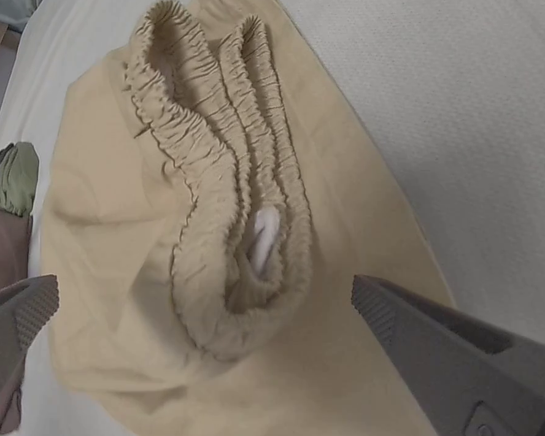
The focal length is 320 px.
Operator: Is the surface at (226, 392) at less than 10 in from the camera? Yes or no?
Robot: yes
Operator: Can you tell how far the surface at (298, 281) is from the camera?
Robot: Estimated at 13.0 cm.
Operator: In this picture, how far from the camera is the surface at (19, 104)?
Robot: 55.6 cm or so.
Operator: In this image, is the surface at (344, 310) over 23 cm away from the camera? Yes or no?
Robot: no
